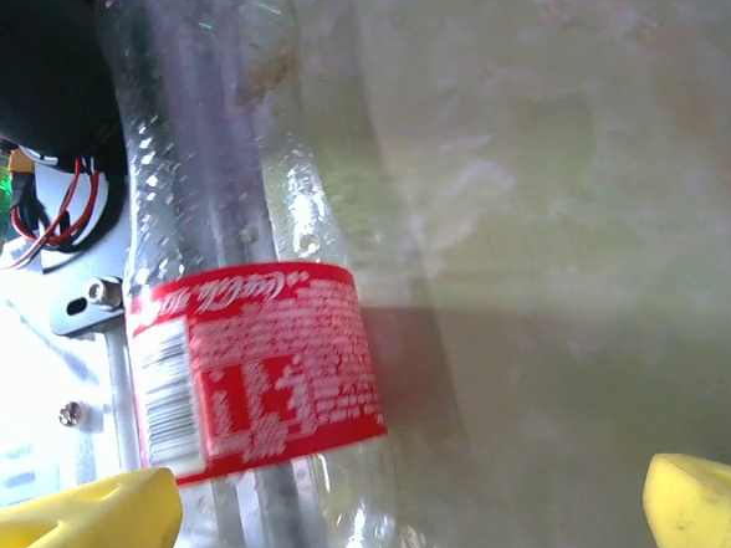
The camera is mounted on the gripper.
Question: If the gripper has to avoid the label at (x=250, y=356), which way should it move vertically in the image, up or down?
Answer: Down.

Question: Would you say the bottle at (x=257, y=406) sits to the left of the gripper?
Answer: Yes.

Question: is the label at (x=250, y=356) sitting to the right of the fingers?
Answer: No.

